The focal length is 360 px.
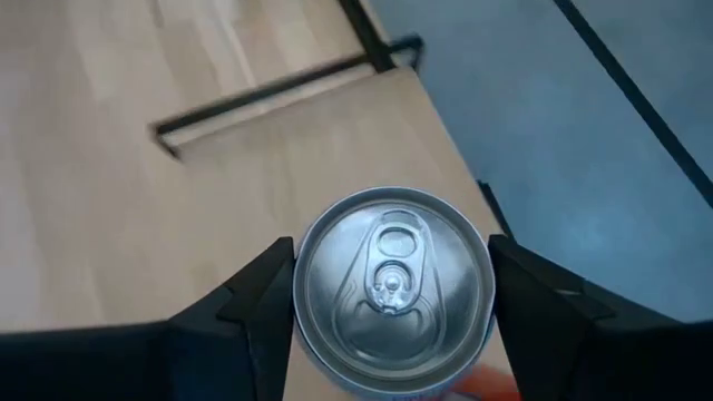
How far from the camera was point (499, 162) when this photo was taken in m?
1.345

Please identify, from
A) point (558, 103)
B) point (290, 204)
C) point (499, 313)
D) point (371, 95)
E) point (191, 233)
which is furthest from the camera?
point (558, 103)

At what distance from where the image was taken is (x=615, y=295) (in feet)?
0.225

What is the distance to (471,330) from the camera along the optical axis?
9.4 centimetres

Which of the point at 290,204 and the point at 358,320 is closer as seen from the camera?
the point at 358,320

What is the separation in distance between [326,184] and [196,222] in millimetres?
211

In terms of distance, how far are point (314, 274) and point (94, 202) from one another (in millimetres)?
420

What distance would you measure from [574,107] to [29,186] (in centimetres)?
163.8

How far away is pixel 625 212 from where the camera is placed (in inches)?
51.52

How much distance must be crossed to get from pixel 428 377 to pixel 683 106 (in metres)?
1.933

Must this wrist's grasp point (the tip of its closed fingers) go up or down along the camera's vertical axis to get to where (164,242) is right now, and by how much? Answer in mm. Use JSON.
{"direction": "down", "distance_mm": 27}

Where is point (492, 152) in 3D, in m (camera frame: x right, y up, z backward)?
(0.509, 0.183, -1.354)

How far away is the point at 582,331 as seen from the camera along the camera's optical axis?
6.3 centimetres

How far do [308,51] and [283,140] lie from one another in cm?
24.9

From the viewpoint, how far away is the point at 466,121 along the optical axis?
4.555 ft

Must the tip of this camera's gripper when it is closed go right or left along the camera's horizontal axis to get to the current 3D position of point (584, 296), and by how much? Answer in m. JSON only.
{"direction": "right", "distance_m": 0.033}

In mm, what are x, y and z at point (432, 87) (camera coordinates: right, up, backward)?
(299, 447, -1427)

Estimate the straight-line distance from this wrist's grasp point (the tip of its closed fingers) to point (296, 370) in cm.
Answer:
17.3

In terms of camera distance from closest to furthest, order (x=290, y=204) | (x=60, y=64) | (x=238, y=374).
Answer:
(x=238, y=374) → (x=290, y=204) → (x=60, y=64)

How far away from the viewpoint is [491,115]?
1401 millimetres

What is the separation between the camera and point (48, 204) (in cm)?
40.6

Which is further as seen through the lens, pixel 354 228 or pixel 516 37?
pixel 516 37

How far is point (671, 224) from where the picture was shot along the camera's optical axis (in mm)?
1303

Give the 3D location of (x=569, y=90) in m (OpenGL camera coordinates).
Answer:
(0.858, 0.444, -1.449)

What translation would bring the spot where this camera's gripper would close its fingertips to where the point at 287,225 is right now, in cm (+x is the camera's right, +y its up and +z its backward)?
(-6.0, 0.1, -15.0)

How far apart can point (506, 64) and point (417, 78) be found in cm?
137.9
